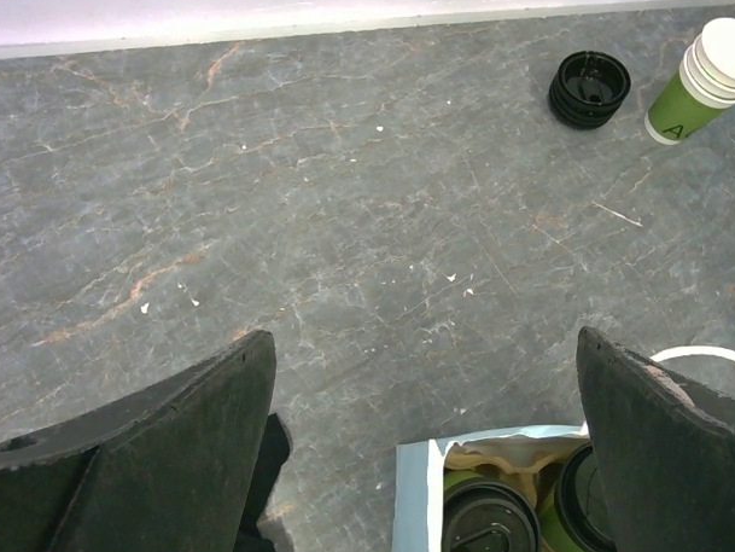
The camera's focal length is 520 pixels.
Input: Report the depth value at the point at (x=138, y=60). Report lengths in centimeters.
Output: 63.9 centimeters.
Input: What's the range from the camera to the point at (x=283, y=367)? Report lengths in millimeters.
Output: 533 millimeters.
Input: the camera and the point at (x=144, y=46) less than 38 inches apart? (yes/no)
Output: Yes.
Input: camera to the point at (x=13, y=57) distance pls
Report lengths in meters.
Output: 0.630 meters.
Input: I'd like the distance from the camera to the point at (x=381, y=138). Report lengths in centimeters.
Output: 62.5 centimeters.
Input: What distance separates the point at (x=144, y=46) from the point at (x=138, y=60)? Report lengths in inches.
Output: 0.9 inches.
